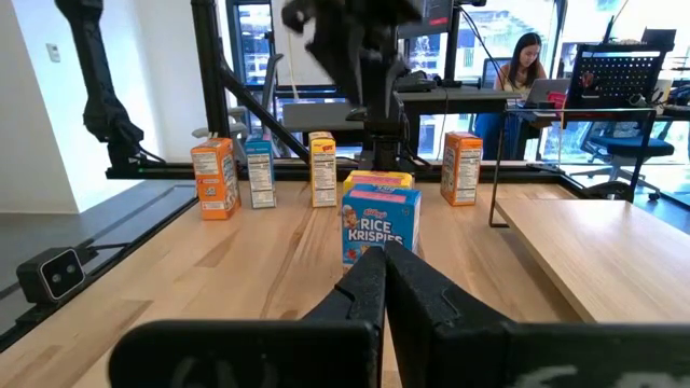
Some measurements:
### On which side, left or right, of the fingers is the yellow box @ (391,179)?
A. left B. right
B

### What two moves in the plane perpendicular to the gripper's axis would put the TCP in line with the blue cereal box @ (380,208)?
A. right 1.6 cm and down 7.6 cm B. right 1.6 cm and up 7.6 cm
A

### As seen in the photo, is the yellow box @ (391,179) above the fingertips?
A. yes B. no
A

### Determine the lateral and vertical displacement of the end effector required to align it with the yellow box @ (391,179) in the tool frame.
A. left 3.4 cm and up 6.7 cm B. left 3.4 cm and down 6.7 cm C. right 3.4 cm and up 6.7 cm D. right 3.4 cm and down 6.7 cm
D

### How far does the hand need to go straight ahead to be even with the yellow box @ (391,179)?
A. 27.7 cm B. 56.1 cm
A

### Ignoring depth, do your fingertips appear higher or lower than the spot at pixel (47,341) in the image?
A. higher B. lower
A

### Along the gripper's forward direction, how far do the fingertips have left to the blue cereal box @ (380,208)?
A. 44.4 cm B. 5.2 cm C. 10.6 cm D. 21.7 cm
D

